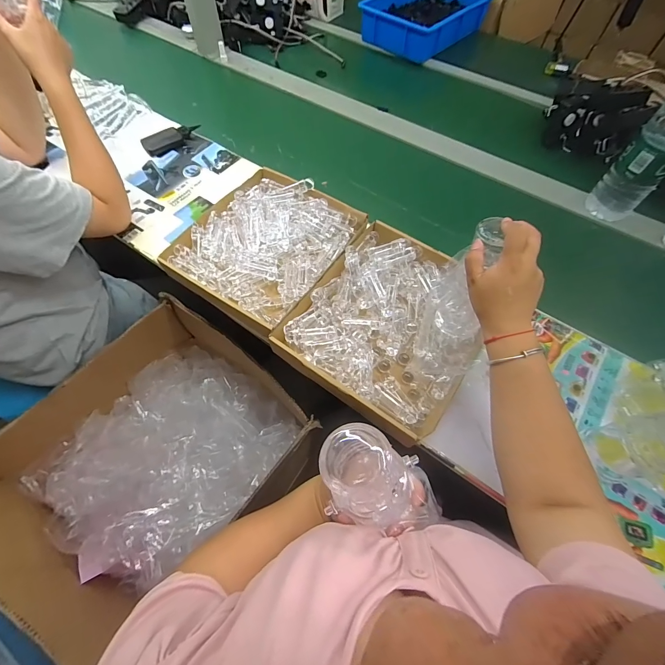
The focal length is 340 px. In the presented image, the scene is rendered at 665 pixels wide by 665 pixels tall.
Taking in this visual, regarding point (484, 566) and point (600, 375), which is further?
point (600, 375)

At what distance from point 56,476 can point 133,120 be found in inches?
32.52

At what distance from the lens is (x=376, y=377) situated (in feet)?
1.81

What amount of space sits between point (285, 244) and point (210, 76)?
0.78 metres

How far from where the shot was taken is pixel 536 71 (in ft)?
3.56

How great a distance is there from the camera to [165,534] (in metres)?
0.62

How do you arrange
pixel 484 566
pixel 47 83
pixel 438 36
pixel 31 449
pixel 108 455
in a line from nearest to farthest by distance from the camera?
1. pixel 484 566
2. pixel 47 83
3. pixel 31 449
4. pixel 108 455
5. pixel 438 36

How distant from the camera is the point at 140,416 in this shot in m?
0.77

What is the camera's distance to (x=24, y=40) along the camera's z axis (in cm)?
53.9

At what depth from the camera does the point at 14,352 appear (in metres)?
0.66

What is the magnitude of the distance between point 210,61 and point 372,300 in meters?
1.05

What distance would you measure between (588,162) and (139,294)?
1189 millimetres

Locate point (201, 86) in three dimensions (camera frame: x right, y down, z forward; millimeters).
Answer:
(-385, -722, 992)

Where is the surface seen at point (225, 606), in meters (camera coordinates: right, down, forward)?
(-0.085, 0.216, 0.267)

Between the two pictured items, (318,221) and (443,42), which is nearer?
(318,221)

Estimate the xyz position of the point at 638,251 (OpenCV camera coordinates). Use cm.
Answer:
(63.0, -16.6, 69.7)

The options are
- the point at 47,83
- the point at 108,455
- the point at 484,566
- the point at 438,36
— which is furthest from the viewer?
the point at 438,36

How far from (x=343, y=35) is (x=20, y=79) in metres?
0.97

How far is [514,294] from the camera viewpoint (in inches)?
15.33

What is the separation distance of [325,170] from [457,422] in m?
0.64

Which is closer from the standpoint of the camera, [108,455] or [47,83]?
[47,83]

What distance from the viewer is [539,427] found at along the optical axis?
0.38 metres

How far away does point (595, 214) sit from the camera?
0.73 metres
